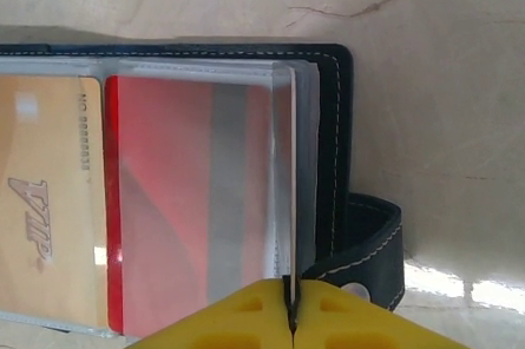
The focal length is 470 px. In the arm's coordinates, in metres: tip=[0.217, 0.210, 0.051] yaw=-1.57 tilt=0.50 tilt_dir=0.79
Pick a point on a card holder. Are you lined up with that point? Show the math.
Card holder: pixel (358, 228)
Where the gripper would land: (336, 251)
Gap right in the image ≈ 0.004 m
Gap up in the image ≈ 0.006 m
Image right, in the arm's axes = (cos(yaw), sin(yaw)) = (cos(-1.57), sin(-1.57)) = (0.001, -1.000)
Image up, in the arm's axes = (-sin(yaw), cos(yaw)) = (1.000, 0.001)
Move = gap right × image right + gap up × image up = 0.004 × (0.001, -1.000) + 0.006 × (1.000, 0.001) = (0.006, -0.004) m
Goal = tip + move = (0.217, 0.210) + (0.006, -0.004) = (0.223, 0.206) m
Length of the move = √(0.006² + (-0.004)²) = 0.007 m
Lined up (within 0.02 m)? 0.007 < 0.02, so yes
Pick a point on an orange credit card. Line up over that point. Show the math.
Orange credit card: pixel (33, 125)
Where the gripper would land: (336, 251)
Gap right in the image ≈ -0.099 m
Gap up in the image ≈ 0.032 m
Image right, in the arm's axes = (cos(yaw), sin(yaw)) = (cos(-1.57), sin(-1.57)) = (0.001, -1.000)
Image up, in the arm's axes = (-sin(yaw), cos(yaw)) = (1.000, 0.001)
Move = gap right × image right + gap up × image up = -0.099 × (0.001, -1.000) + 0.032 × (1.000, 0.001) = (0.032, 0.099) m
Goal = tip + move = (0.217, 0.210) + (0.032, 0.099) = (0.249, 0.309) m
Length of the move = √(0.032² + 0.099²) = 0.104 m
Lined up to begin with (within 0.02 m)? 0.104 ≥ 0.02, so no
